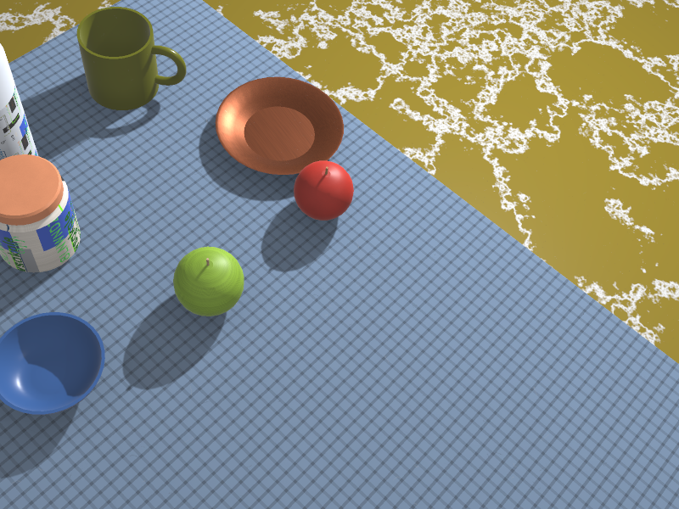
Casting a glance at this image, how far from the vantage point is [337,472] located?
2.457ft

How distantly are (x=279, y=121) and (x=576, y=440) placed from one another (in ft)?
1.566

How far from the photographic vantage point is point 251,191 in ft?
2.974

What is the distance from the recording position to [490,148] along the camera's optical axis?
1944 mm

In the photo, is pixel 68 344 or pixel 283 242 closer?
pixel 68 344

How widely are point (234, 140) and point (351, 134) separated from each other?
0.138 m

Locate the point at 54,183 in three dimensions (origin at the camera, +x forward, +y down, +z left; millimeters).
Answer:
(767, -66, 265)

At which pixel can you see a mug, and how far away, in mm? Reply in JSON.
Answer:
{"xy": [126, 72], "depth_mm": 901}

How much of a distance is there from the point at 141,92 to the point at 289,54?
1150 mm

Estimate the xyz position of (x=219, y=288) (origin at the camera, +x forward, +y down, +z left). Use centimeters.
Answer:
(77.5, 3.2, 11.3)

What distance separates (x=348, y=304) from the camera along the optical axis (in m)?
0.843

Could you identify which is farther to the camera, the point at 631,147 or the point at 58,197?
the point at 631,147

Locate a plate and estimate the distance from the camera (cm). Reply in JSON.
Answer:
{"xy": [279, 125], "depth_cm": 95.6}

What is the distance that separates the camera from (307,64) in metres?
2.028

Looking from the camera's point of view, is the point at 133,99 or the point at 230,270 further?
the point at 133,99

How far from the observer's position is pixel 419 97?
2.008m

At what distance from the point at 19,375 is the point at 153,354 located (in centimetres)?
12.2

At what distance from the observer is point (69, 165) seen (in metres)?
0.899

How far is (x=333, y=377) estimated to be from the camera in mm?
799
